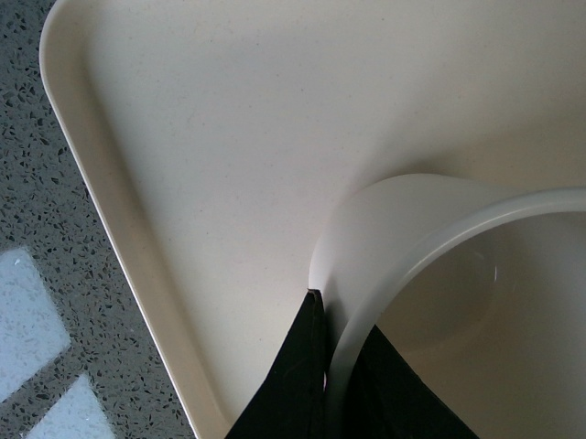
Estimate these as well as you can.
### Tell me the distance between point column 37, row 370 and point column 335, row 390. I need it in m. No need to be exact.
approximately 0.16 m

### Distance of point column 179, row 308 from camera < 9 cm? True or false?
false

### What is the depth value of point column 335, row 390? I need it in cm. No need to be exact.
approximately 7 cm

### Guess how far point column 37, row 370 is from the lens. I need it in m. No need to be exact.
approximately 0.16 m

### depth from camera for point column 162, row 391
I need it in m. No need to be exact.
approximately 0.17 m

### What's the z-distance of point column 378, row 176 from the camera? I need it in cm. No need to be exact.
approximately 16 cm

